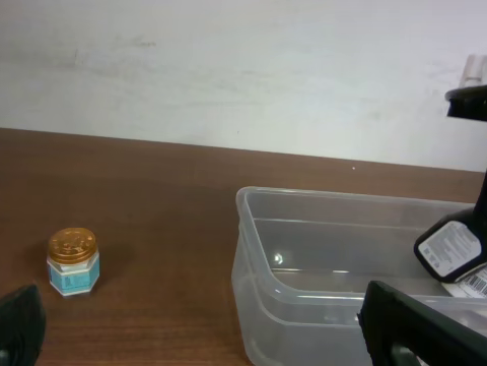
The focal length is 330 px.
In standard image coordinates, is the x value of the container at pixel column 325, row 242 greater than half the image width? Return JSON. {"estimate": "yes"}
Is the horizontal gap from the container at pixel column 325, row 242 to the right edge bigger than half the image width? Return JSON. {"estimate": "no"}
